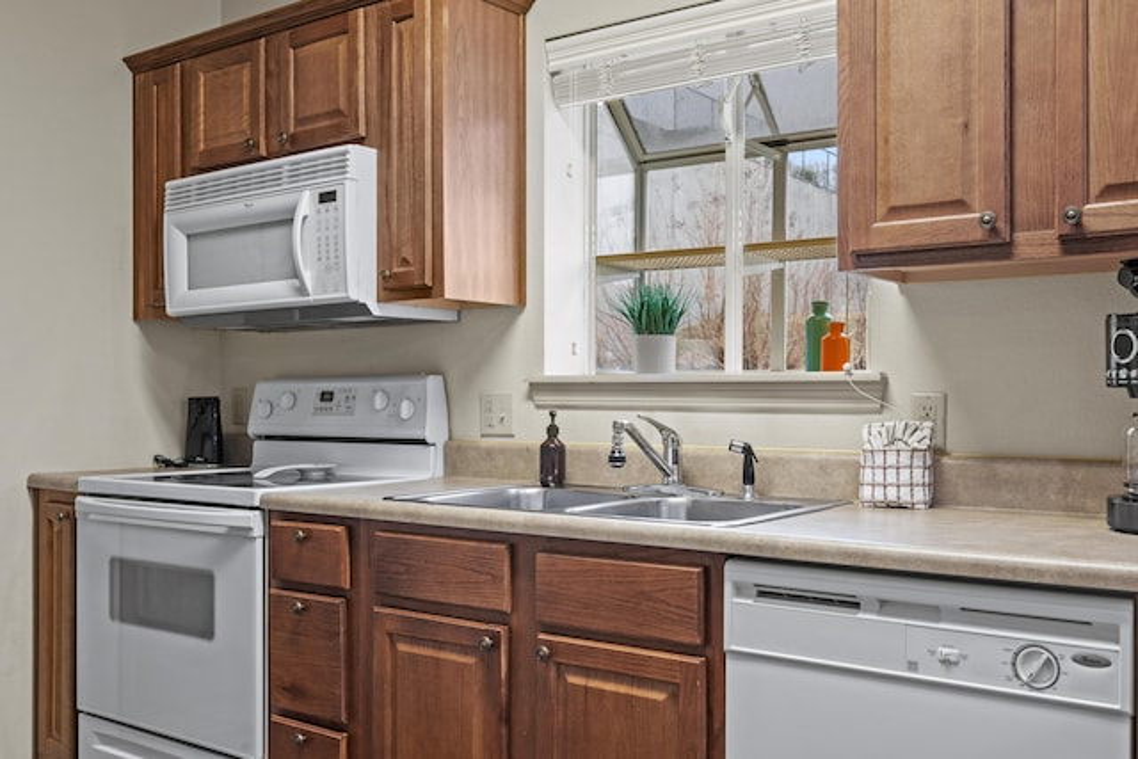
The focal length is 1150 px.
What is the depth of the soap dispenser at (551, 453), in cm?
286.1
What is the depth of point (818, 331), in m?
2.631
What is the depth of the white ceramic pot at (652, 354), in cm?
287.9
